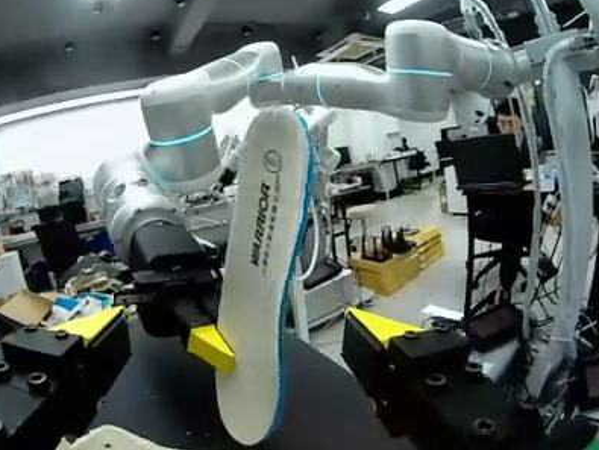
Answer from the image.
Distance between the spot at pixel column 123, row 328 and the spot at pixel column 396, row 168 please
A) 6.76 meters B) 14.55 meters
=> A
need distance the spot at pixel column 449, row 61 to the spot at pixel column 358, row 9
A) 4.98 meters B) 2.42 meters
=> A
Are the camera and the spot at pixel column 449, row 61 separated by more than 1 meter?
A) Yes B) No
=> B
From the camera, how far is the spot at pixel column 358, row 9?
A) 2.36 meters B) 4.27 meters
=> B
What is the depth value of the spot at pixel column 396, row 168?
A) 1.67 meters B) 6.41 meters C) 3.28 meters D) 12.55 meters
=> B
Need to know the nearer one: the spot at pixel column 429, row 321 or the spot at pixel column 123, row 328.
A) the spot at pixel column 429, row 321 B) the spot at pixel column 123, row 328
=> B
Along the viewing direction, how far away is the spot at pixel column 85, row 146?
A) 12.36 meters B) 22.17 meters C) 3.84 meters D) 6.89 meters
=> C
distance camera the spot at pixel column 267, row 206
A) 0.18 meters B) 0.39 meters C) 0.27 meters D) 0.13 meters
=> A
